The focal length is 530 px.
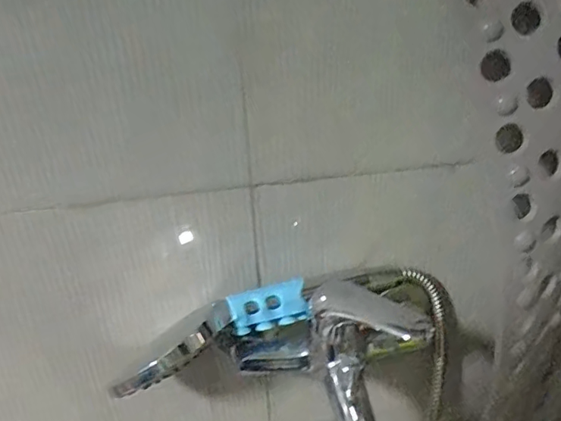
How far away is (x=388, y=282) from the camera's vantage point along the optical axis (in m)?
0.487

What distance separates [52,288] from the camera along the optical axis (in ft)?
1.505

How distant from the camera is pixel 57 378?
510 millimetres

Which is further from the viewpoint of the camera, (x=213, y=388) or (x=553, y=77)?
(x=213, y=388)

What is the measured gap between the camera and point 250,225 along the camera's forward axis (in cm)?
47.2

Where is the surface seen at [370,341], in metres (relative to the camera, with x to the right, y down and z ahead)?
(0.077, 0.113, 0.454)

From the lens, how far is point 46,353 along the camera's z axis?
1.633 feet

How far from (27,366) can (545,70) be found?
20.25 inches

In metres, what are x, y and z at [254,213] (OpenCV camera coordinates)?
(-0.023, 0.003, 0.464)

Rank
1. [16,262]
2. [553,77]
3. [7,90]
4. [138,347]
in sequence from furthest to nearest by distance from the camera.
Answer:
1. [138,347]
2. [16,262]
3. [553,77]
4. [7,90]

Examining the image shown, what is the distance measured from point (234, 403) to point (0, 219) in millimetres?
290

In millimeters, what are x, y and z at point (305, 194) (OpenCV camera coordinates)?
(21, -14, 459)

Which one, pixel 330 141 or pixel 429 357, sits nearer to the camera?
pixel 330 141

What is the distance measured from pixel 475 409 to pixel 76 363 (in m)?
0.442

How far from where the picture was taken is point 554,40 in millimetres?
383

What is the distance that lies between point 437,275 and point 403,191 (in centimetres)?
10.4

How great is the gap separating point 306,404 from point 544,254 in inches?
11.20

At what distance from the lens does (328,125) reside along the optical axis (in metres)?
0.418

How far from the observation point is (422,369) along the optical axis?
0.555 m

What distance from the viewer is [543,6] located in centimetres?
38.0

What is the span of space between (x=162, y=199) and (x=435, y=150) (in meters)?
0.242

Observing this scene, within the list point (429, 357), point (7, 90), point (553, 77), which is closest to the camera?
point (7, 90)

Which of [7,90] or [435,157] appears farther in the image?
[435,157]
